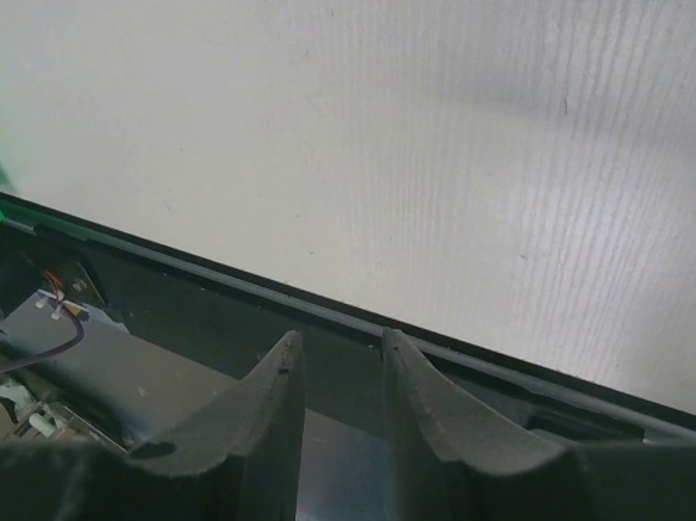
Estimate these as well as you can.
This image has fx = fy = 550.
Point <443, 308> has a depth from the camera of 0.328m.
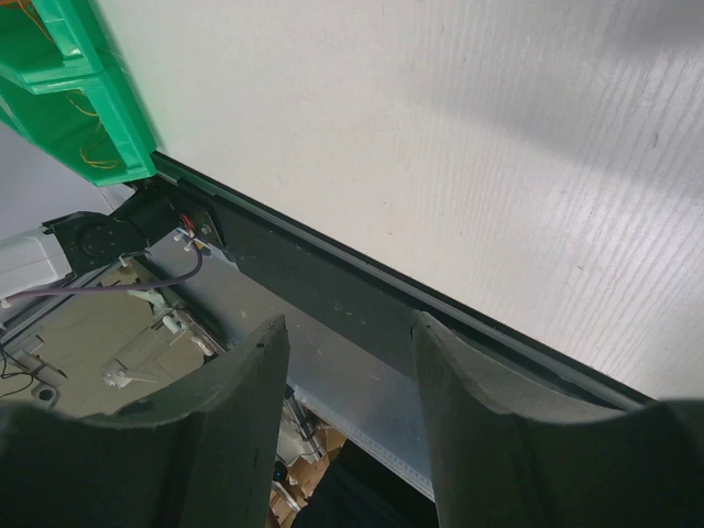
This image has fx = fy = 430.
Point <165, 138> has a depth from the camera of 0.467m.
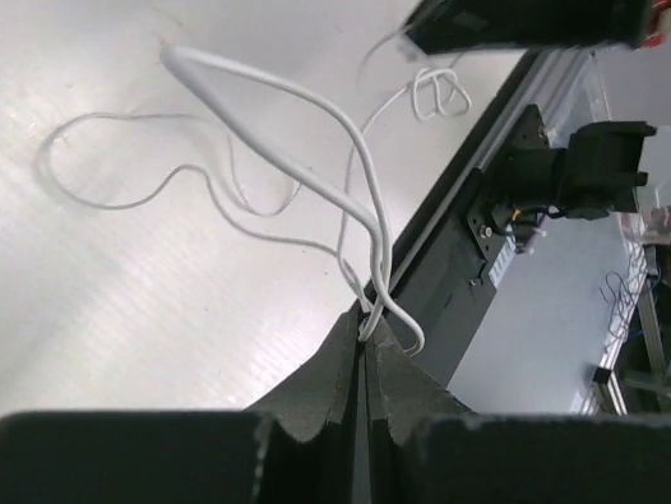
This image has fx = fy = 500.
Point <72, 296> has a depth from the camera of 0.264m.
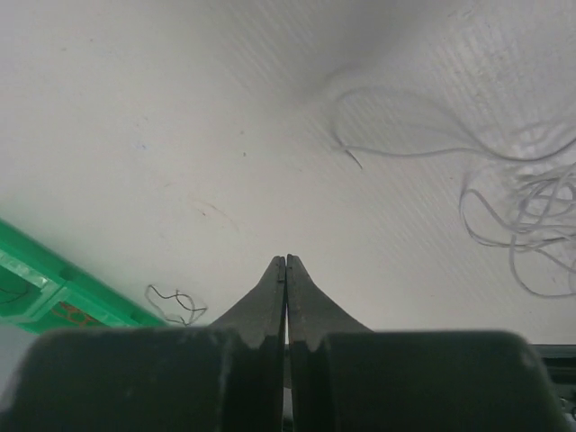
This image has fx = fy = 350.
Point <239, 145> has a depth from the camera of 0.213m.
